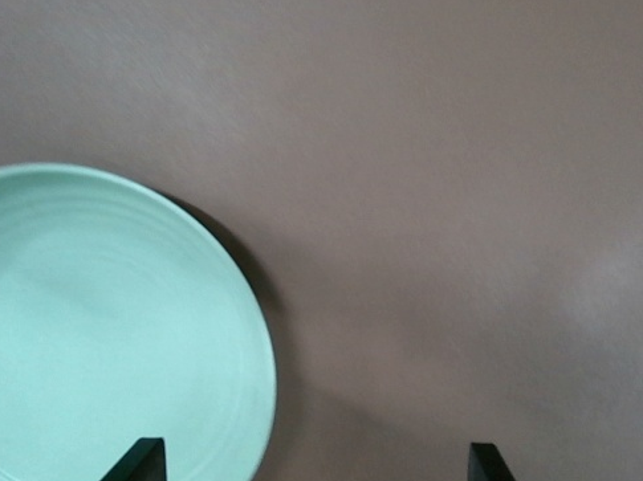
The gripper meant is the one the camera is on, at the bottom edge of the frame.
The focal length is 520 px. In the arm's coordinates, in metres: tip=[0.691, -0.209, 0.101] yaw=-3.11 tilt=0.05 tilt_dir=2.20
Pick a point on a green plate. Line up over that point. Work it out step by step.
Green plate: pixel (90, 323)
Going straight down, the gripper lands at: (324, 365)
Offset right in the image ≈ -0.119 m
Offset up in the image ≈ 0.026 m
Image right, in the arm's axes = (cos(yaw), sin(yaw)) = (cos(-3.11), sin(-3.11)) = (-1.000, -0.032)
Image up, in the arm's axes = (-sin(yaw), cos(yaw)) = (0.032, -1.000)
Move = offset right * image right + offset up * image up = -0.119 * (-1.000, -0.032) + 0.026 * (0.032, -1.000) = (0.120, -0.022) m
New position = tip + move = (0.691, -0.209) + (0.120, -0.022) = (0.811, -0.231) m
Length of the move = sqrt(0.120^2 + (-0.022)^2) = 0.122 m
Lined up to begin with (within 0.02 m)? 0.122 >= 0.02, so no
